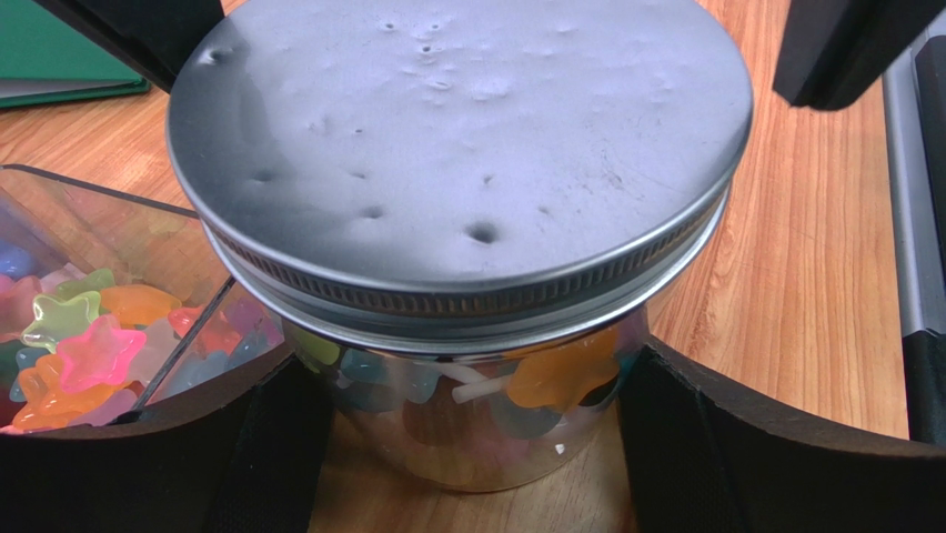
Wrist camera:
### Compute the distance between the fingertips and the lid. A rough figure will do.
about 10 cm

